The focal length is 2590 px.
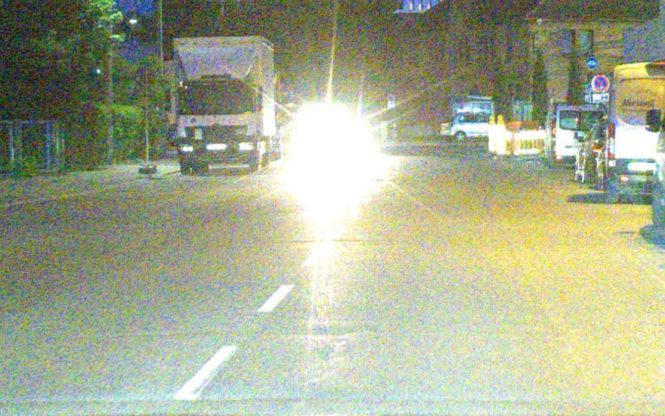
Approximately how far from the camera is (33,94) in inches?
2856

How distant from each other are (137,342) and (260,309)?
271cm

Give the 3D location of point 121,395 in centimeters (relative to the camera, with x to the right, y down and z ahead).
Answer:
(-112, 99, 1388)

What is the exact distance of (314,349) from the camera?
16.5 metres

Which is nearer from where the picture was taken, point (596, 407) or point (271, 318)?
point (596, 407)

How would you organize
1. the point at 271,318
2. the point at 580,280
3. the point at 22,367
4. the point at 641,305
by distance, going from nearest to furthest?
1. the point at 22,367
2. the point at 271,318
3. the point at 641,305
4. the point at 580,280

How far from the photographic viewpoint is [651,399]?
1379 cm

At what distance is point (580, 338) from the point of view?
17572 millimetres

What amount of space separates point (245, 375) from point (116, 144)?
2497 inches

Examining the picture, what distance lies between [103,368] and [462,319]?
4289 millimetres

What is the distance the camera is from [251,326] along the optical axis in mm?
18211

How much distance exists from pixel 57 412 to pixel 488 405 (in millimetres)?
2203

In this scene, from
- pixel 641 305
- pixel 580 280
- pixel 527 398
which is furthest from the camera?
pixel 580 280

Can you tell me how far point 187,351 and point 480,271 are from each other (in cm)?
841

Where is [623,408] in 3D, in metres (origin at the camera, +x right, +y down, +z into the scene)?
(1.50, 1.02, 13.29)

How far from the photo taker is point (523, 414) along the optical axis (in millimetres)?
12971

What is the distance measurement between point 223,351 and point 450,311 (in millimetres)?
3662

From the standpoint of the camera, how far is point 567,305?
20.2 m

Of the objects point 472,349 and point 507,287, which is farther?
point 507,287

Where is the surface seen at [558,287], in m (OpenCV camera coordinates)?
(1.96, 0.69, 22.36)

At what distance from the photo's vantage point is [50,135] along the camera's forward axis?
7267 cm

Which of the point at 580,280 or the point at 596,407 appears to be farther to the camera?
the point at 580,280

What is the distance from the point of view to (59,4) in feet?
250
